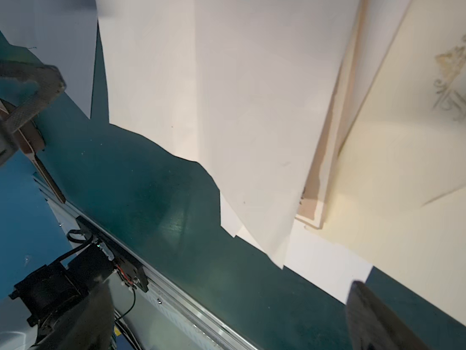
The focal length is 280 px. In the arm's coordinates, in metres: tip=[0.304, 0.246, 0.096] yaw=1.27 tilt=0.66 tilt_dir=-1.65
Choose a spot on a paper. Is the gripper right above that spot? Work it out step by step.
Paper: at (224, 46)
Spot straight below the gripper: (324, 166)
Error right in the image ~ -0.066 m
Error up in the image ~ 0.048 m
Image right, in the arm's axes = (cos(yaw), sin(yaw)) = (cos(1.27), sin(1.27)) = (0.296, 0.955)
Image up, in the arm's axes = (-sin(yaw), cos(yaw)) = (-0.955, 0.296)
Move = error right * image right + error up * image up = -0.066 * (0.296, 0.955) + 0.048 * (-0.955, 0.296) = (-0.065, -0.049) m
Target = tip + move = (0.304, 0.246) + (-0.065, -0.049) = (0.239, 0.197) m
Distance to move = sqrt((-0.065)**2 + (-0.049)**2) = 0.081 m
Lined up (within 0.02 m)? 0.081 >= 0.02, so no
